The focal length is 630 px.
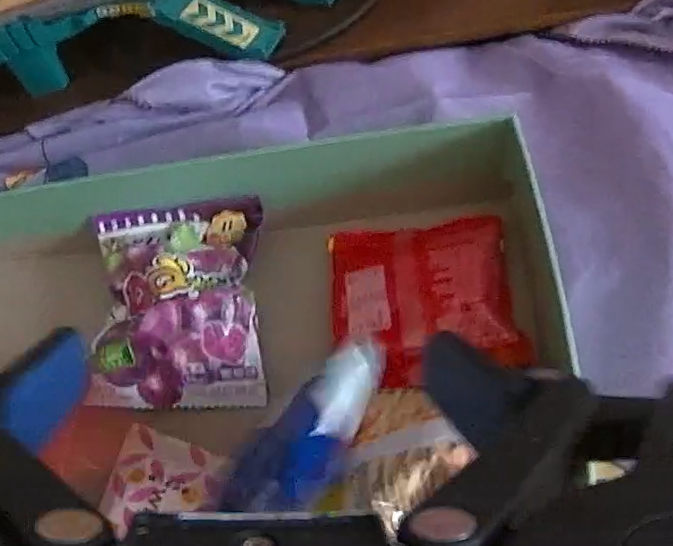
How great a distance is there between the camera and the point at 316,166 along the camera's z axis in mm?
287

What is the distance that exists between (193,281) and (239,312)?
0.081 ft

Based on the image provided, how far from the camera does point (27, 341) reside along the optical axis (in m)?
0.31

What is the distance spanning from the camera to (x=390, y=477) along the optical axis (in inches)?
8.07

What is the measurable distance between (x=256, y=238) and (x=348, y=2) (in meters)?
0.21

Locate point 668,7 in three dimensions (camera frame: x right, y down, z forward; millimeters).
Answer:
(218, -159, 342)

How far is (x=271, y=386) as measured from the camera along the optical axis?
0.28 metres

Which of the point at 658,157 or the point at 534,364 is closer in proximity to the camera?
the point at 534,364

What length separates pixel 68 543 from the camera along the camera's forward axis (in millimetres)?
53

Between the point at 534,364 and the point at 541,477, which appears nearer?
the point at 541,477

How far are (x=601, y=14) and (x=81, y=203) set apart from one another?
33.4 cm

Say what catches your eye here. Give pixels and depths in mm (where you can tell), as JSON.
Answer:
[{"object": "blue packet", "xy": [299, 443]}, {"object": "purple sweet packet", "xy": [183, 306], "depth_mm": 274}, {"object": "flat red packet", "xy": [427, 289], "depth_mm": 269}, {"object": "mint-green box", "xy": [535, 221], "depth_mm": 242}]

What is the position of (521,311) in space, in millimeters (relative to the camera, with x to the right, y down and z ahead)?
(77, 17, 258)

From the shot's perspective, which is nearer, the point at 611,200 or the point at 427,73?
the point at 611,200

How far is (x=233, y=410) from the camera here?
27.3 centimetres

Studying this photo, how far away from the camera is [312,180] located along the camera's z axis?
29.4 centimetres

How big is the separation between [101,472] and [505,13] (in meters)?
0.35

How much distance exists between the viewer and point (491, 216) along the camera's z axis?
0.29 meters
